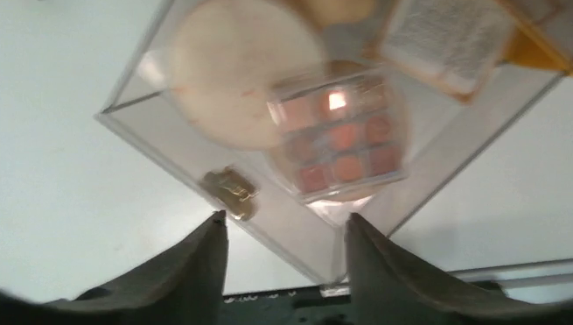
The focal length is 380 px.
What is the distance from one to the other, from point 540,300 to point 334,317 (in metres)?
0.190

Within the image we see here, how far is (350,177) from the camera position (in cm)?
21.7

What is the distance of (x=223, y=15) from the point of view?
17.7 centimetres

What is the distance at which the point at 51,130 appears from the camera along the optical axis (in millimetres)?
355

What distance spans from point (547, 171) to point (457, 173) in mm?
70

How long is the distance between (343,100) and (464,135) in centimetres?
15.3

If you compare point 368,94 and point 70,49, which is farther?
point 70,49

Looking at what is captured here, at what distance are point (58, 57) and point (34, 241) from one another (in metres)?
0.201

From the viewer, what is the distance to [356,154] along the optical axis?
0.696 feet

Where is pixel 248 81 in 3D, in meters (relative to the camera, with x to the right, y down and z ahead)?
(-0.019, -0.041, 0.194)

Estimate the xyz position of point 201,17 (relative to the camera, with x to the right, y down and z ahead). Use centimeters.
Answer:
(-4.0, -6.7, 17.8)

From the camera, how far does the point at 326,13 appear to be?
18.8 centimetres

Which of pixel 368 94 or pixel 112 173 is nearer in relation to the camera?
pixel 368 94

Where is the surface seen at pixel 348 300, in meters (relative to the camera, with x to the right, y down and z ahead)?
(0.061, 0.134, 0.364)

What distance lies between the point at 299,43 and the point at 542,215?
26.7 centimetres

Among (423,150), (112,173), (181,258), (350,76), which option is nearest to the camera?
(181,258)

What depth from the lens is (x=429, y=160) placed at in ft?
1.026

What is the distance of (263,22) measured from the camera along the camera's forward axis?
7.04 inches

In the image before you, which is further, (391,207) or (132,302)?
(391,207)

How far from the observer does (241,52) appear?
0.186 meters

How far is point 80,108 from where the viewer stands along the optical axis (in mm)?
344

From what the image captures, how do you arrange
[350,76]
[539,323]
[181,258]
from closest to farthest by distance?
[539,323], [181,258], [350,76]

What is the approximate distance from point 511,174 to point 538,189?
0.087 feet
